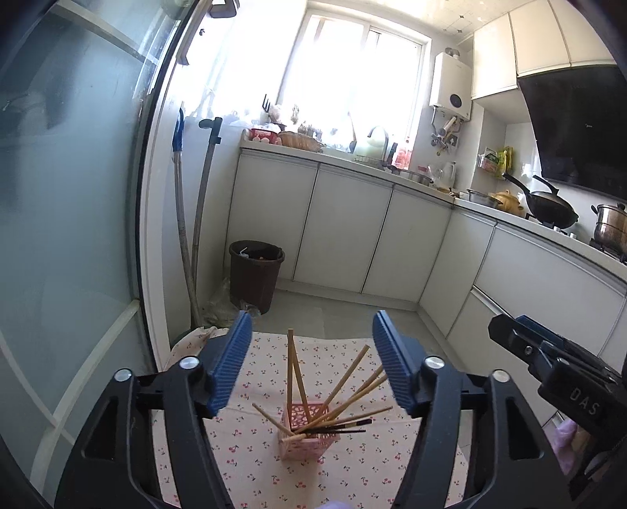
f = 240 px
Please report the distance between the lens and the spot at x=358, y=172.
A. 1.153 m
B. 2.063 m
A

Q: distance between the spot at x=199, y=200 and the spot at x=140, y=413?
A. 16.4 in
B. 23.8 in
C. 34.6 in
B

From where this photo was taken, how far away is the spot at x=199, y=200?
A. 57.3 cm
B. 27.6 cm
A

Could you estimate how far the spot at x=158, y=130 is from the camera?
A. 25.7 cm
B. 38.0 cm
A

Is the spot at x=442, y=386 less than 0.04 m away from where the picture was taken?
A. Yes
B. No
B

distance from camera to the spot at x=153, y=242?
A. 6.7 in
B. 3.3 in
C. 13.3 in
C

